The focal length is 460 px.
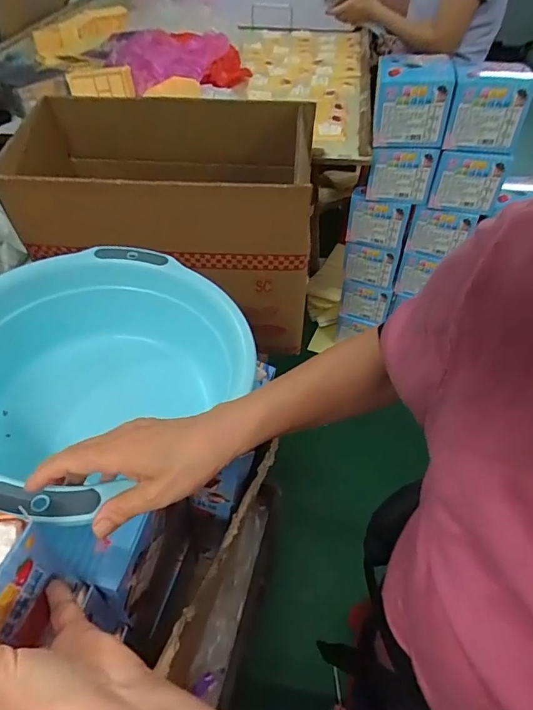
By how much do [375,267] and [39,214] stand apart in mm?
782

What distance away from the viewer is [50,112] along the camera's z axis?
0.849 meters

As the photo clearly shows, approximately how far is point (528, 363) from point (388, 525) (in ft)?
1.326

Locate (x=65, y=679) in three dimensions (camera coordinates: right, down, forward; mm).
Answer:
(-103, 166, 238)

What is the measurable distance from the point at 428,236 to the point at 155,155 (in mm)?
632

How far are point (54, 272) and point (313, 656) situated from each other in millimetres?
835

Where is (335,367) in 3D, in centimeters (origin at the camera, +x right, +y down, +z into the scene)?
(6.1, 1.1, 40.7)

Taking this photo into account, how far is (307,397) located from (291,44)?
4.738 ft

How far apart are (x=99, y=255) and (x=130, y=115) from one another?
0.467 meters

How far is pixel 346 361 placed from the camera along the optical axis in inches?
16.22

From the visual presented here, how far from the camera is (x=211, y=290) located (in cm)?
52.8

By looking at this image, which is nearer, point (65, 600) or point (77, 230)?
point (65, 600)

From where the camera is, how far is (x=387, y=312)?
4.103ft

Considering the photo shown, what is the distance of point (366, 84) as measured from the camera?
1.254 metres

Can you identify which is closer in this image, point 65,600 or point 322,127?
point 65,600

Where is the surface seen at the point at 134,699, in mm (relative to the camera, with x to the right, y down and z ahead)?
(-67, 176, 236)

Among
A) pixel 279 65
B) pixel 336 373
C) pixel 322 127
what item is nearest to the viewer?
pixel 336 373

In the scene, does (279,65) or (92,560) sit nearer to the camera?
(92,560)

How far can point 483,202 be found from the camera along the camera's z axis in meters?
0.977

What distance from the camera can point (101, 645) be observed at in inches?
10.43

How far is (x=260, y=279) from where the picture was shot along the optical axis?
2.758 ft

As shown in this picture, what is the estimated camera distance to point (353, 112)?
110.6 centimetres

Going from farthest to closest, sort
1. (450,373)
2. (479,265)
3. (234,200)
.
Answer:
1. (234,200)
2. (450,373)
3. (479,265)
